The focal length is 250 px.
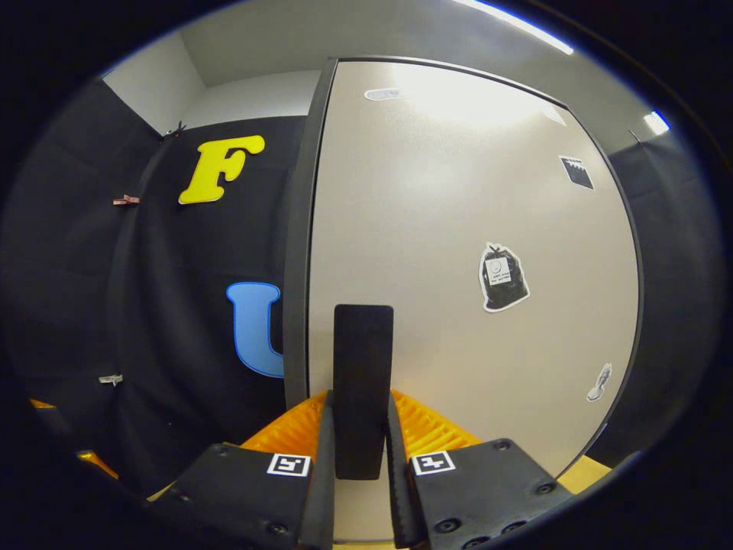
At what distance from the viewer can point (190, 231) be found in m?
0.580

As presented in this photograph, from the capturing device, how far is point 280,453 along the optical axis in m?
0.068

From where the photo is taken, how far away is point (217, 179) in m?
0.608

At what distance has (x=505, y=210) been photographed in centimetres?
16.0

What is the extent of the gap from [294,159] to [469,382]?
745 mm

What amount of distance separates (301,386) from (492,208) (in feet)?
0.641

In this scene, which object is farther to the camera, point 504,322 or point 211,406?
point 211,406

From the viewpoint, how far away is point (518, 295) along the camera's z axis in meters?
0.151

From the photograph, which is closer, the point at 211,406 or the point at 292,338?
the point at 292,338

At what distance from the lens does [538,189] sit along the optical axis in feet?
0.536

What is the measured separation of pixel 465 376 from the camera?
5.62 inches

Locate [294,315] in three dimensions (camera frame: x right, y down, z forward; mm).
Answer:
(-46, 29, 148)

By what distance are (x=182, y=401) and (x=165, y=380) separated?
0.093 metres

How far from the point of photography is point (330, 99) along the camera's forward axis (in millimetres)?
180

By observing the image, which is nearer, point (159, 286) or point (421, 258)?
point (421, 258)

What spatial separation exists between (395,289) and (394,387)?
0.072 meters

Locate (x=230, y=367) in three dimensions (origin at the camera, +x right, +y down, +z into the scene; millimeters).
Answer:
(-369, 283, 549)

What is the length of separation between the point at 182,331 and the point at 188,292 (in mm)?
134

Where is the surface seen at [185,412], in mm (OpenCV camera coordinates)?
(-571, 494, 496)

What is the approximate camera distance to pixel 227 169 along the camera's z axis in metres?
0.614

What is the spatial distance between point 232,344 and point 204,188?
545mm
